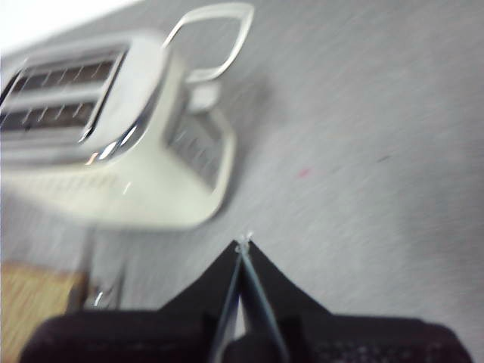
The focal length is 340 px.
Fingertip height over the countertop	23 cm
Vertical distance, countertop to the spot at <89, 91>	18 cm
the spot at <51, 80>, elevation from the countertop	17 cm
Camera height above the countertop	35 cm
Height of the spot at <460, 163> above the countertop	0 cm
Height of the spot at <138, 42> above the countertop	17 cm
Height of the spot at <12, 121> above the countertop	18 cm
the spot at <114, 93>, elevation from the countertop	18 cm
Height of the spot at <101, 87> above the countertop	18 cm
